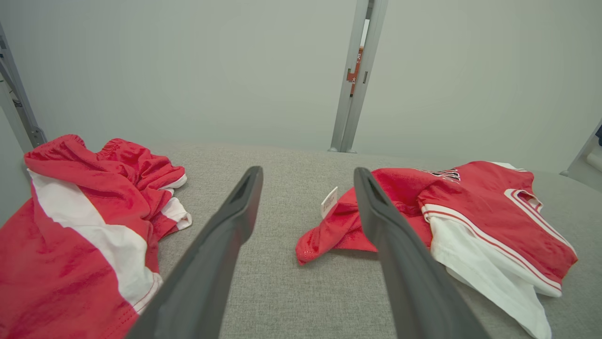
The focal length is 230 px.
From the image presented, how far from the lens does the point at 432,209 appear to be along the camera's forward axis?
0.853ft

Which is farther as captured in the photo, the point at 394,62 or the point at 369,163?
the point at 394,62

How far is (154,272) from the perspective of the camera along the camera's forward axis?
0.665 ft

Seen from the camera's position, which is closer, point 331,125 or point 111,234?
point 111,234

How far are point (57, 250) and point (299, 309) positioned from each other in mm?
205

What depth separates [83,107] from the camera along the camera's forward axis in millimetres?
681

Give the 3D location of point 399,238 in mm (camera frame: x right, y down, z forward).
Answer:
(30, 23, 69)

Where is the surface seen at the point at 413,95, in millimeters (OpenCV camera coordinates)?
(356, -209, 719)

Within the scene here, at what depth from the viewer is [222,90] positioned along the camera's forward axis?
0.682 m

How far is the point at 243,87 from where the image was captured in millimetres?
681

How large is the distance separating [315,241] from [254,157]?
218mm

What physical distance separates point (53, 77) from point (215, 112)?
18.79 inches

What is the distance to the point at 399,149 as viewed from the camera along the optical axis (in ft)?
2.651

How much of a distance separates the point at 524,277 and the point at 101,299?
38.2 cm

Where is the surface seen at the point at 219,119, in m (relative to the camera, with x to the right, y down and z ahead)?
(-0.255, -0.135, 0.724)

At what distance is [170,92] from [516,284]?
0.826 m

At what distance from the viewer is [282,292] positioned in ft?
0.669

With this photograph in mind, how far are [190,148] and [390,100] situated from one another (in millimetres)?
598

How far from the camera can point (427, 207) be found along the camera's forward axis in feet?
0.862

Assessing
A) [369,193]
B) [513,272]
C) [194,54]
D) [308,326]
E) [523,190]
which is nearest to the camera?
[369,193]

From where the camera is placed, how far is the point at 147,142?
2.439 feet

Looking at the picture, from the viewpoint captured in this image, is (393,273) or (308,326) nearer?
(393,273)

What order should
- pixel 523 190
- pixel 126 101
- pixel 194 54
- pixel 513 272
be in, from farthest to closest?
pixel 126 101 → pixel 194 54 → pixel 523 190 → pixel 513 272
